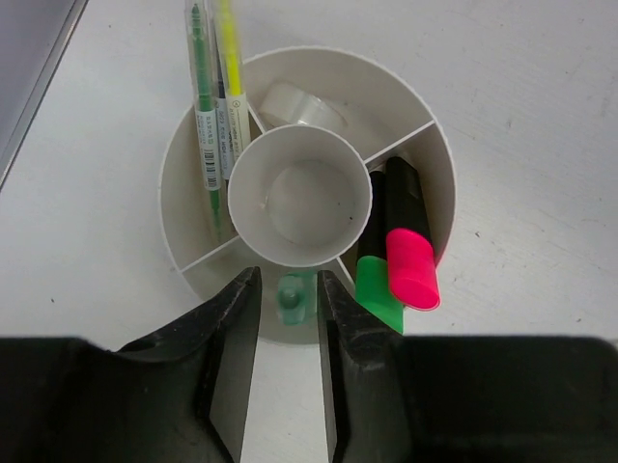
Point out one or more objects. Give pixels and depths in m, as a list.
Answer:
- yellow pen [230, 78]: 0.164 m
- pink-capped highlighter [413, 265]: 0.165 m
- green pen [203, 107]: 0.176 m
- central cup [301, 198]: 0.260 m
- white container [435, 154]: 0.194 m
- tape roll [294, 104]: 0.202 m

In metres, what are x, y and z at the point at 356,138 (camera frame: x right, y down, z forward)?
(0.035, -0.062, 0.245)

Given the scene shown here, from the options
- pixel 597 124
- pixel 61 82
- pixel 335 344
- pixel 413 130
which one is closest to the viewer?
pixel 335 344

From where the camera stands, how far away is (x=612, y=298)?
0.265m

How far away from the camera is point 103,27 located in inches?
11.34

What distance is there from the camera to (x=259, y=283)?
14.0 centimetres

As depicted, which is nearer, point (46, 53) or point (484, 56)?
point (484, 56)

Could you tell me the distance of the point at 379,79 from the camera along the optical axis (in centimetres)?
18.6

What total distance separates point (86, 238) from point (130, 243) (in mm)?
37

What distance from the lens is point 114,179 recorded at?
29.3cm

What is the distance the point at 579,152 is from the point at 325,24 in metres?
0.201

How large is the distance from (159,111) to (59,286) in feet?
0.532

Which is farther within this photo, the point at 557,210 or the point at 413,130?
the point at 557,210

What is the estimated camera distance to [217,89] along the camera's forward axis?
171 millimetres

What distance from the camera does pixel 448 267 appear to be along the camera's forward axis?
0.274 meters

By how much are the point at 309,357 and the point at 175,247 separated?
0.475ft

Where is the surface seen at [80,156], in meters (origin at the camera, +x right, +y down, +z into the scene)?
(-0.173, -0.061, 0.295)

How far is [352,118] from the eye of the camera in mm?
240
